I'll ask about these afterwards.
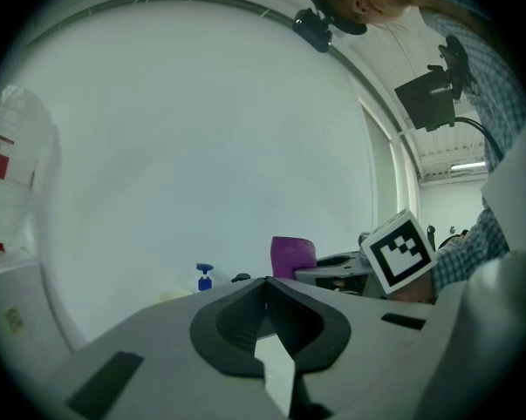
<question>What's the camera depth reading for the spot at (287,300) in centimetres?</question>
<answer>7.4</answer>
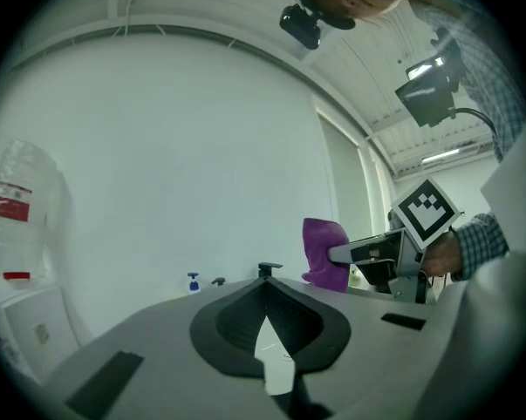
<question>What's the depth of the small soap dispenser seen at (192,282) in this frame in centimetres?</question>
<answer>40.4</answer>
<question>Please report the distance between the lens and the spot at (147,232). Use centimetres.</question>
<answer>38.9</answer>
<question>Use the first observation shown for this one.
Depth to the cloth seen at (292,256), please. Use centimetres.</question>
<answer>22.0</answer>
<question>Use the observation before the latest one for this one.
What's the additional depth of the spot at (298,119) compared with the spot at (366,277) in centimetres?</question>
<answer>36.2</answer>
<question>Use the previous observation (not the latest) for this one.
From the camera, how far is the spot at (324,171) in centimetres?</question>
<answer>52.0</answer>
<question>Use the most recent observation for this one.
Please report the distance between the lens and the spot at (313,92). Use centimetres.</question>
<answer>123.9</answer>
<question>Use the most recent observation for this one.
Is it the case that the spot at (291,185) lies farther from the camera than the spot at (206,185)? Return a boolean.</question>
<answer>True</answer>
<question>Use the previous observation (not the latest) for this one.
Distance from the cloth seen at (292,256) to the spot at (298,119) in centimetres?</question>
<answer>54.5</answer>
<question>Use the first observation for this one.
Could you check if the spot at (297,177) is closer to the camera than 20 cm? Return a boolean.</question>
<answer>False</answer>
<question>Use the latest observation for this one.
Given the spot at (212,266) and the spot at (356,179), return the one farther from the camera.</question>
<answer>spot at (356,179)</answer>
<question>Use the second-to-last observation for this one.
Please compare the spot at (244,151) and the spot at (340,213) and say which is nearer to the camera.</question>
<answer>spot at (244,151)</answer>
